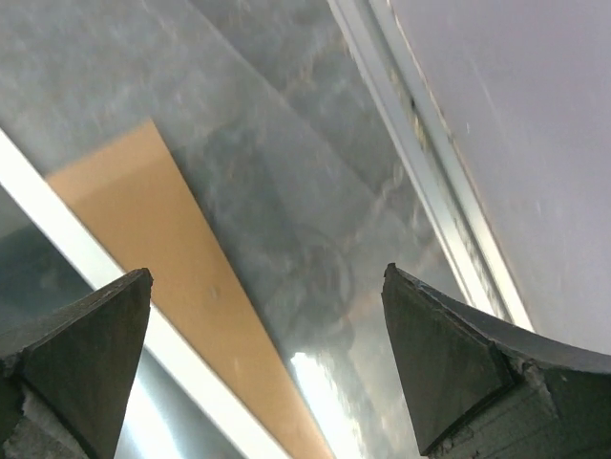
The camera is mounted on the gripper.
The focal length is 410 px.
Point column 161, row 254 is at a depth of 19.6 cm.
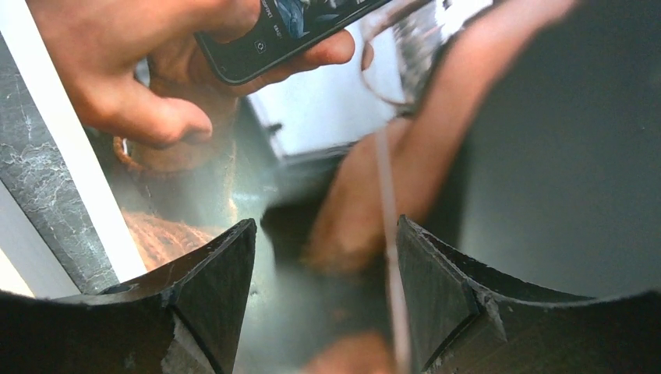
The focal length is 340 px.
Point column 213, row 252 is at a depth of 10.1 cm.
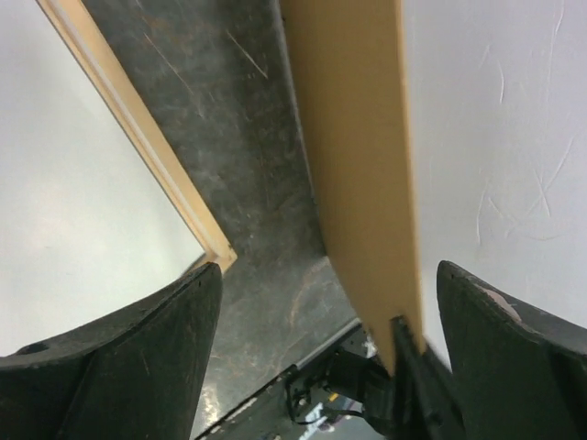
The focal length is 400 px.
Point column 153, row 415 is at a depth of 9.5 cm.
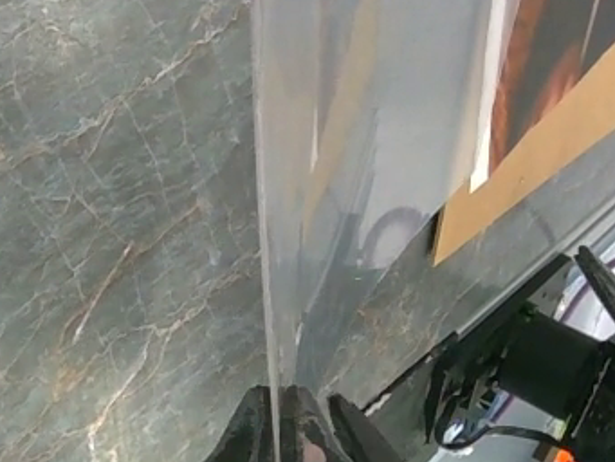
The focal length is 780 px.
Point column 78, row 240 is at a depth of 21.2 cm.
